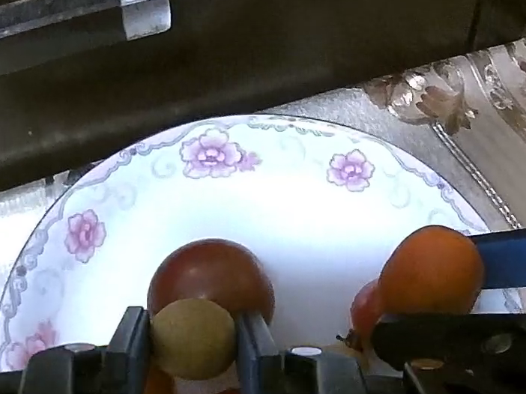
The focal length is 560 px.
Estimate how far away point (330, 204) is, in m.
0.226
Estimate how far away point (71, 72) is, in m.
0.223
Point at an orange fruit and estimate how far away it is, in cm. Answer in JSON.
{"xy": [434, 273], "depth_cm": 14.5}
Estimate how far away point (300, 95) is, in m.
0.274
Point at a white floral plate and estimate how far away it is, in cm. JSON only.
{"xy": [341, 198], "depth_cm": 22.5}
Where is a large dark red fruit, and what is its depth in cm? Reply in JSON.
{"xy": [210, 276], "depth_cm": 17.1}
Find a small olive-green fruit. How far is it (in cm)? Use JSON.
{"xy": [195, 338], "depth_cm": 13.7}
